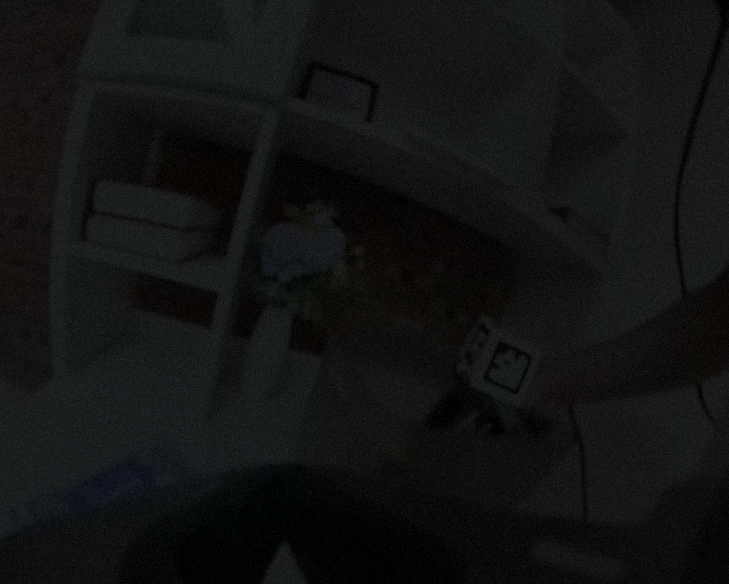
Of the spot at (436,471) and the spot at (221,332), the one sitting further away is the spot at (221,332).
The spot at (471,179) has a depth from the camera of 16.9 inches.
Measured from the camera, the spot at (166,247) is 13.9 inches away.
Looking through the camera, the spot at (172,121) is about 15.3 inches away.
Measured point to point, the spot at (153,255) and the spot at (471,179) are 19.4 inches apart.
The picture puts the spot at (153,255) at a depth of 13.7 inches.
